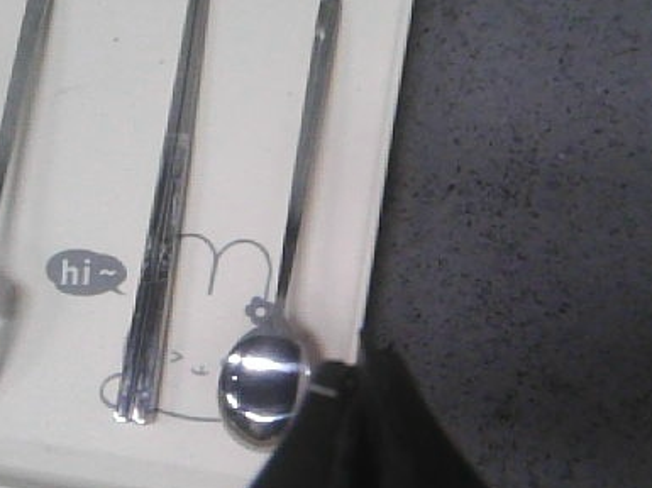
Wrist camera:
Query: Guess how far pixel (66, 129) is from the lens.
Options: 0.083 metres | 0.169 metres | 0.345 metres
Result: 0.345 metres
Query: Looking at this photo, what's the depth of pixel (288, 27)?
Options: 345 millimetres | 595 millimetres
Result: 345 millimetres
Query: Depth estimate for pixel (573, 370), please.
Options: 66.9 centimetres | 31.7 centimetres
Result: 31.7 centimetres
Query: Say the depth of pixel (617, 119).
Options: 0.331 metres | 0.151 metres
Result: 0.331 metres
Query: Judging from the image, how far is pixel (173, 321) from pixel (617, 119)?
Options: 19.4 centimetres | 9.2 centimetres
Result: 19.4 centimetres
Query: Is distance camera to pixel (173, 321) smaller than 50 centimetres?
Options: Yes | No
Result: Yes
